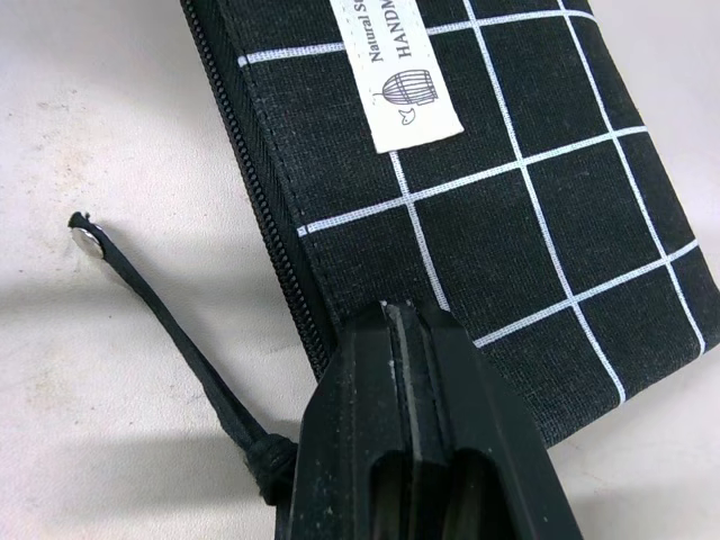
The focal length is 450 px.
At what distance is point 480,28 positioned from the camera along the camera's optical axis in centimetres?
12.3

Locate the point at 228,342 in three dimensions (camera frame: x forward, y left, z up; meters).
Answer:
(0.110, 0.031, -0.018)

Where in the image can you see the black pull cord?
(169, 326)

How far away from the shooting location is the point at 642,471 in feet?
0.423

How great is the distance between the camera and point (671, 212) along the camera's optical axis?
0.133 m

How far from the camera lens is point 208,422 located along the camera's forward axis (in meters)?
0.106

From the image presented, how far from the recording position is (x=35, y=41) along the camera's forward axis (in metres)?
0.114

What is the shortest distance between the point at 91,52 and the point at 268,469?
115 mm

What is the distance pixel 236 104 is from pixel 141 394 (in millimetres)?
72

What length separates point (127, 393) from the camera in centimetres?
10.3

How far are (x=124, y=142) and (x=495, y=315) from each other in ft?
0.342

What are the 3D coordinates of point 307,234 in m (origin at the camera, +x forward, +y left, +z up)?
(0.097, 0.010, 0.008)

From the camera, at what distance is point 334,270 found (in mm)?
97

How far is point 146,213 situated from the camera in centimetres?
11.2

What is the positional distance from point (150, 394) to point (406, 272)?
2.63 inches
